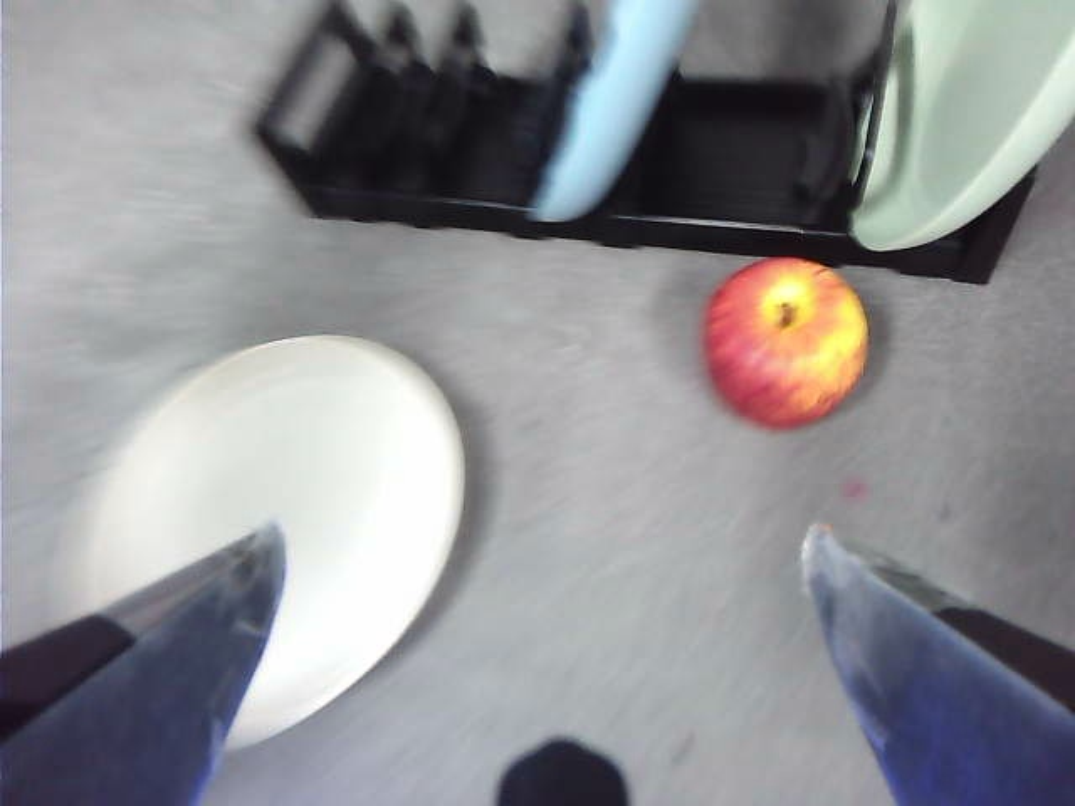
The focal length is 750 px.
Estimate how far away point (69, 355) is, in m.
0.488
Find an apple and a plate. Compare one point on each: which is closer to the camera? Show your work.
Apple: at (785, 319), depth ~ 32.0 cm
Plate: at (319, 435), depth ~ 41.8 cm
Compare the depths: 32.0 < 41.8
Answer: apple
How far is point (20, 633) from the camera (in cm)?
40.3
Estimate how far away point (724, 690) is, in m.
0.318
